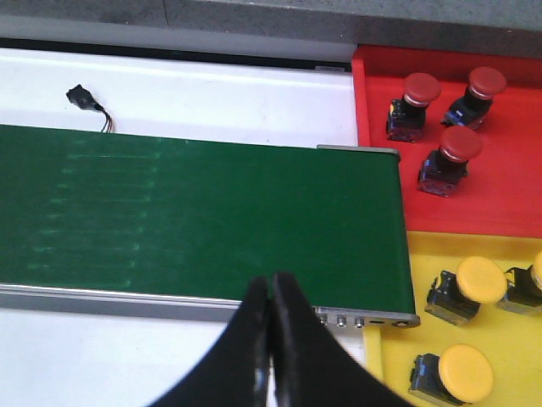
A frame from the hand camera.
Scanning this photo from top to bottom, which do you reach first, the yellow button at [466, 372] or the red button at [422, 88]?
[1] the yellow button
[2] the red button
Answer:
[2]
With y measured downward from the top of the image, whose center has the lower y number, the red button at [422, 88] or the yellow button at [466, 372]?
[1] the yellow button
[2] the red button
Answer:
[2]
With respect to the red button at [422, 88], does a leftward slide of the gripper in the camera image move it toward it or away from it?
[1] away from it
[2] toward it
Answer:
[1]
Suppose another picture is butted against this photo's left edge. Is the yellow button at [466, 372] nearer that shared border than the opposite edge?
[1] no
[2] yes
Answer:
[1]
